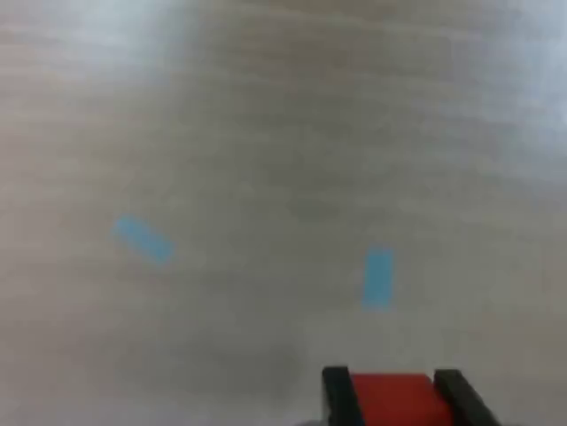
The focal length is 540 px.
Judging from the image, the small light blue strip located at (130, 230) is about 2.4 cm long.
